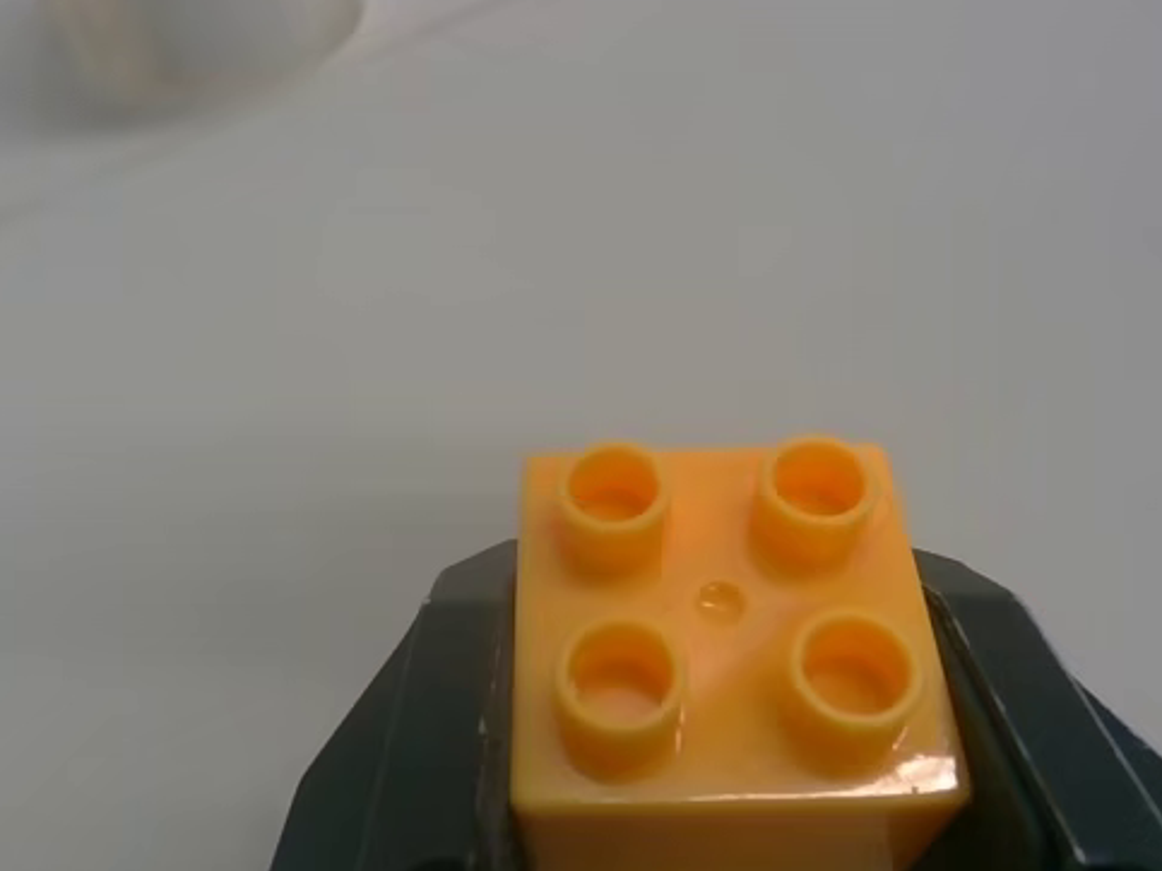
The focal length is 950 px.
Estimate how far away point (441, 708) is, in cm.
6.7
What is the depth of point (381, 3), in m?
0.234
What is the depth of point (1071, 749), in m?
0.063
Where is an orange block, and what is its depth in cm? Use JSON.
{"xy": [737, 759], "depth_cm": 6.7}
